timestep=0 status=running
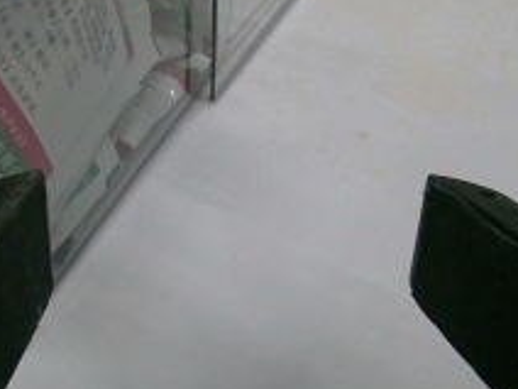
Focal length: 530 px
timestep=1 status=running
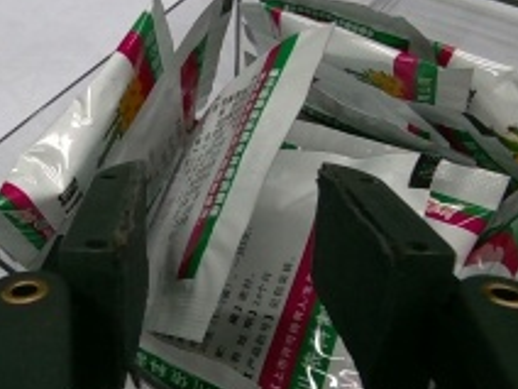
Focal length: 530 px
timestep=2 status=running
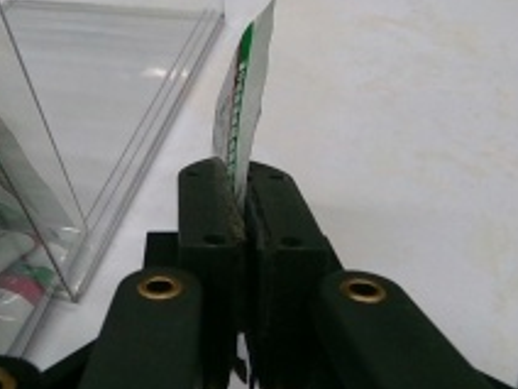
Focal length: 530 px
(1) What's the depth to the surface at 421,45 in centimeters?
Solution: 27.7
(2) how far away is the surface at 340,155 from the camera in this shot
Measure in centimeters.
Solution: 22.8
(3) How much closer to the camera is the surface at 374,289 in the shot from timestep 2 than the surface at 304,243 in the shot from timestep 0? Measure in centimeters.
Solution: 11.8
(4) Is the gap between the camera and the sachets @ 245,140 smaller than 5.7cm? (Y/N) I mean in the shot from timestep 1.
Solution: N
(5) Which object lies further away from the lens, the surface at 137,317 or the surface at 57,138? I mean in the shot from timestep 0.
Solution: surface at 137,317
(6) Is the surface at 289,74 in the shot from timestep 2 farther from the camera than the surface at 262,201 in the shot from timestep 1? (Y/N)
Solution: Y
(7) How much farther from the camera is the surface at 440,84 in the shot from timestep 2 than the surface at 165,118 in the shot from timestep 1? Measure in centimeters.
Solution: 11.6
